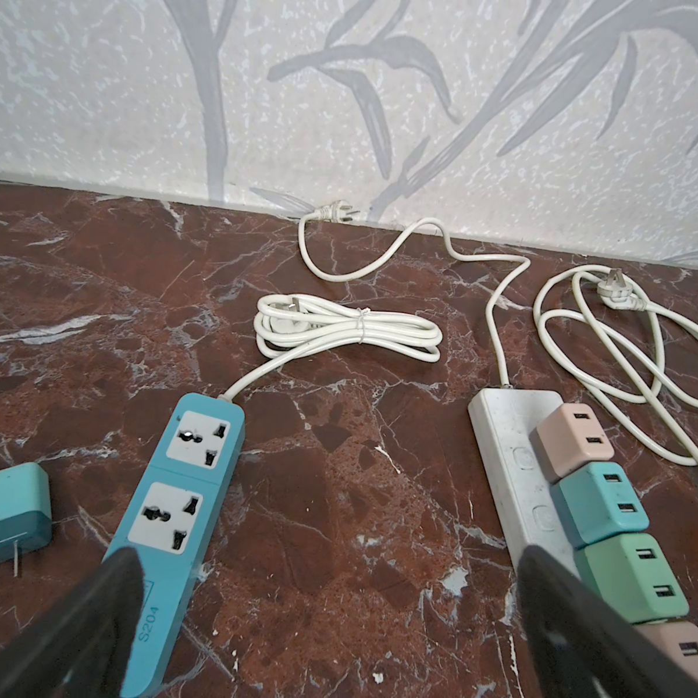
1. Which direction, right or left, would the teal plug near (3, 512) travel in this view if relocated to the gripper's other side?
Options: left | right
right
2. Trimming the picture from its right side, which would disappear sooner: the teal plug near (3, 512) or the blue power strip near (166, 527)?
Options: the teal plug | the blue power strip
the blue power strip
